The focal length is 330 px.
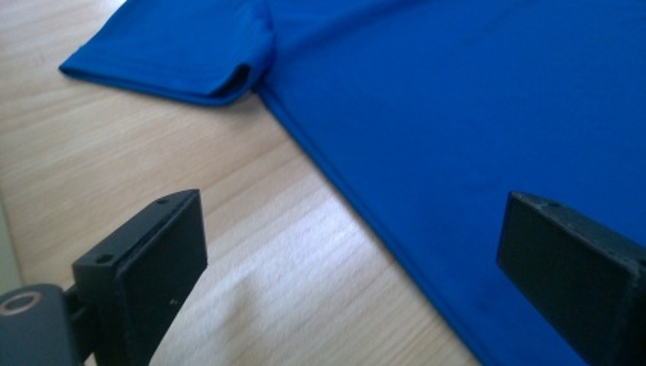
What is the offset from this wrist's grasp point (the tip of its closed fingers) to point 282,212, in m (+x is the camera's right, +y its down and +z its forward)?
(-0.027, 0.006, 0.029)

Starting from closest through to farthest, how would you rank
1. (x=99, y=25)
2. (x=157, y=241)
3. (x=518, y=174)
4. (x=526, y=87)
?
(x=157, y=241) → (x=518, y=174) → (x=526, y=87) → (x=99, y=25)

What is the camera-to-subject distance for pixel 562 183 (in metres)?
0.15

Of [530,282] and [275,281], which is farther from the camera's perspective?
[275,281]

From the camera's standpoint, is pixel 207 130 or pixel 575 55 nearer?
pixel 207 130

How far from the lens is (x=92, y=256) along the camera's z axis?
6.1cm

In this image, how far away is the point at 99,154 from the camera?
15.4cm

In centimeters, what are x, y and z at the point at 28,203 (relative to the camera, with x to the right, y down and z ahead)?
(-12.6, 0.9, 14.0)

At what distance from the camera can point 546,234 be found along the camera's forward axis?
0.250 ft

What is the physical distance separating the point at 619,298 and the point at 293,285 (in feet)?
0.31

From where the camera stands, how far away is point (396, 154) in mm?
158

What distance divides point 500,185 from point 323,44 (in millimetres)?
123

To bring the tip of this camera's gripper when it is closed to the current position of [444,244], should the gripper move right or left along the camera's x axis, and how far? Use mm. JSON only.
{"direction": "right", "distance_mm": 40}

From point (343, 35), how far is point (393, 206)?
0.374 feet

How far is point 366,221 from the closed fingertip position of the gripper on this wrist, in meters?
0.03

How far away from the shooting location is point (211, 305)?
0.12 meters

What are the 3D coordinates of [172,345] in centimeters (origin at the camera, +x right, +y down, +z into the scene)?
(-5.2, 5.7, 11.4)

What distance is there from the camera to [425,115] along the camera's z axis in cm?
17.1

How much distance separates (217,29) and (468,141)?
159mm

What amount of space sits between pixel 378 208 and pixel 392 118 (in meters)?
0.05

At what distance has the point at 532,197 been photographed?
0.278 feet

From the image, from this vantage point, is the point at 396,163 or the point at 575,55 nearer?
the point at 396,163

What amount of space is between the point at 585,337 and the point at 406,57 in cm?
16.3

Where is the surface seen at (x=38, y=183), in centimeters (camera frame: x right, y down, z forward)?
(-12.5, 0.1, 14.5)

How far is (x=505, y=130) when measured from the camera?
0.17 metres

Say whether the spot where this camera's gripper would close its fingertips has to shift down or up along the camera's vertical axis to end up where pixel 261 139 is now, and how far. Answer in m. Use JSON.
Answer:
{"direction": "up", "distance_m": 0.028}

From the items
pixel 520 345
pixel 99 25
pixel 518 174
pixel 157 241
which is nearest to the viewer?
pixel 157 241
